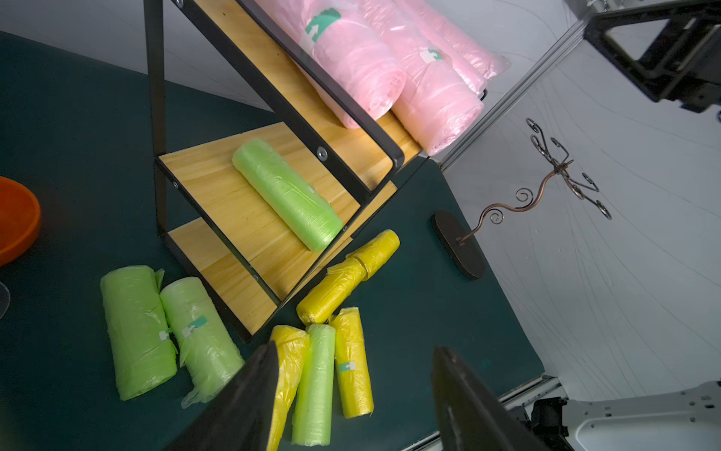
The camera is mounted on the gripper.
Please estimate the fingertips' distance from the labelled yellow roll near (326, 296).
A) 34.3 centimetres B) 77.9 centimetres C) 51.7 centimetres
A
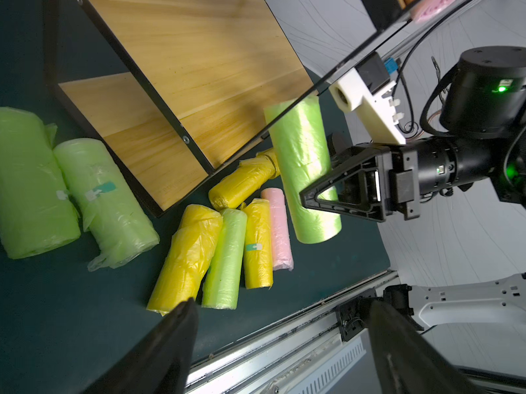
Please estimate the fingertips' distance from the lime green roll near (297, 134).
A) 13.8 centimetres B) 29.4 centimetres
A
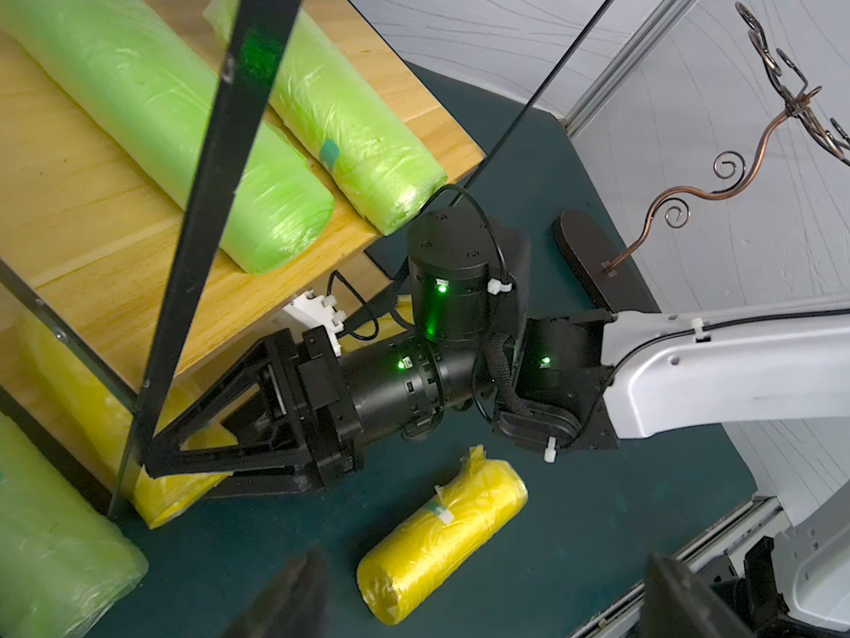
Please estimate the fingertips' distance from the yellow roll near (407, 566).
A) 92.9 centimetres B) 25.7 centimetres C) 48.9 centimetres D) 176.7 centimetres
B
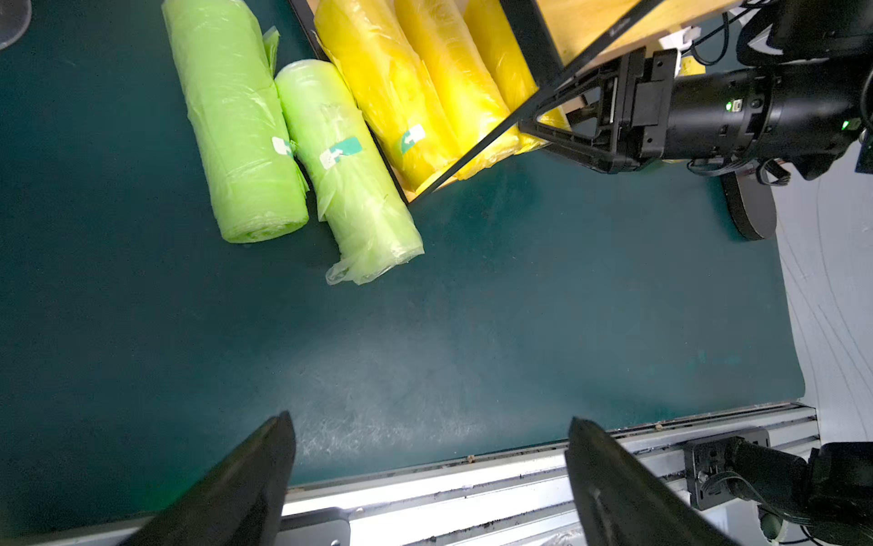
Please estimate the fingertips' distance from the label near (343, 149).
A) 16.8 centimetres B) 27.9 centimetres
A
